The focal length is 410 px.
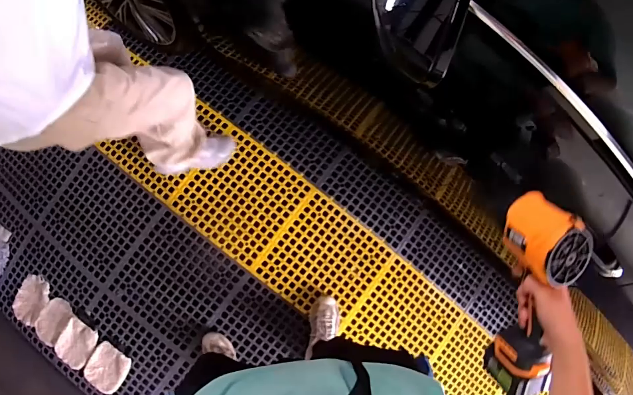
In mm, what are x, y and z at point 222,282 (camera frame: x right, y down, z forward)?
(-347, 311, 1457)

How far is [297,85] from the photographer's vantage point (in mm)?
1510

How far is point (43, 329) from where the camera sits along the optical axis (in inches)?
50.77

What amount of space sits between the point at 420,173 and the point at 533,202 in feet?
3.384

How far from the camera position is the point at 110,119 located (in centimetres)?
80.0

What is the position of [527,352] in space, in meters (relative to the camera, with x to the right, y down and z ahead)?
(0.321, 0.220, 0.519)

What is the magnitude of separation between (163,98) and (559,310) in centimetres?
91.6

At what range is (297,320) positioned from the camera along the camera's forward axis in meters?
1.496

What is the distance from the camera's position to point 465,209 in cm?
148.7

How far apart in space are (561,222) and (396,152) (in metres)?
1.119

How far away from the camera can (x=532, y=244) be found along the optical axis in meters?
0.475

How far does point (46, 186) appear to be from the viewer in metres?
1.408

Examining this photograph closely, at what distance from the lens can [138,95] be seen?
33.06 inches

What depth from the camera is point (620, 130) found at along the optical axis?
3.502 feet

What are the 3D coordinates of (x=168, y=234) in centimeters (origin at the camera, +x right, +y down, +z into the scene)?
(-55.1, 13.3, 145.2)
